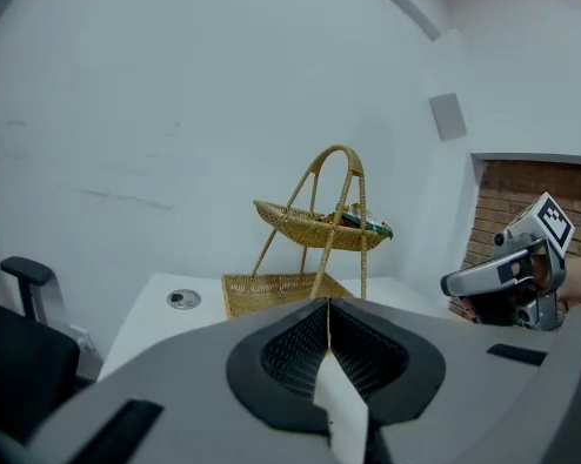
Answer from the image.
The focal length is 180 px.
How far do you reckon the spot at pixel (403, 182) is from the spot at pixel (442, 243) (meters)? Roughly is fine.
0.35
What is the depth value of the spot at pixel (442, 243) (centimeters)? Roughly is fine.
63
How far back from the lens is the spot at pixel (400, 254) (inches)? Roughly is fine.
27
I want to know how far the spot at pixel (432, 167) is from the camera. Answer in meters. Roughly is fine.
0.64
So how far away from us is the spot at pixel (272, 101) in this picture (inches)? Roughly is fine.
16
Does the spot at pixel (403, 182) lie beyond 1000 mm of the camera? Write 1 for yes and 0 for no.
0
